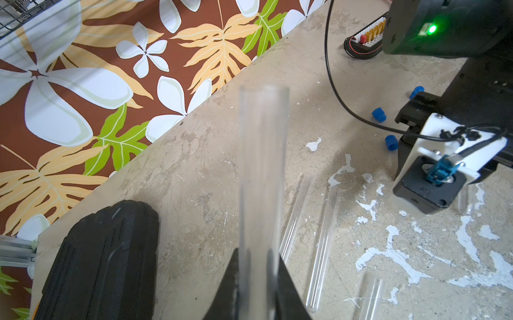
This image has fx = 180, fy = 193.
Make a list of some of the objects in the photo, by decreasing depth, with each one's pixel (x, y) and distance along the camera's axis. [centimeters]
1. blue plastic cap: [378, 114]; 30.8 cm
2. black plastic case: [104, 268]; 24.3 cm
3. black terminal block: [430, 198]; 13.6 cm

